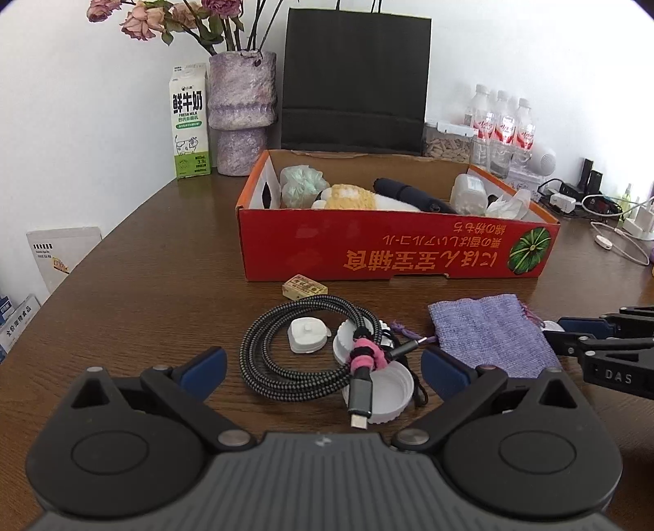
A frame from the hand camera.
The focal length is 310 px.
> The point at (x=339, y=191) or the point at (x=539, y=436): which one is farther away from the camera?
the point at (x=339, y=191)
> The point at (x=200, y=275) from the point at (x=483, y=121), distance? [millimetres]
approx. 606 mm
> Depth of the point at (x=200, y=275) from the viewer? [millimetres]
approx. 275 mm
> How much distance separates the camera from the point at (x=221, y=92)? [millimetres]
approx. 442 mm
